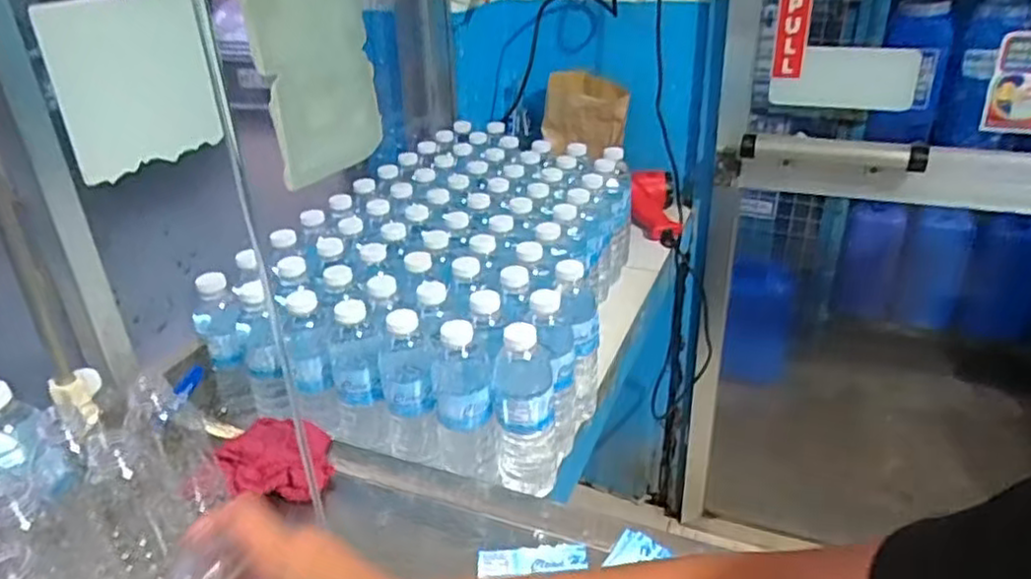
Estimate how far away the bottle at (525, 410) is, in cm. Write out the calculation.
Opposite edges: (520, 321), (528, 495)
Actual size ~ 17.7 cm
Apparent size = sqrt((528 - 520)**2 + (495 - 321)**2) = 174 px
Focal length ~ 700 px
Distance = focal length * actual size / apparent size = 700 * 17.7 / 174 = 71.2 cm
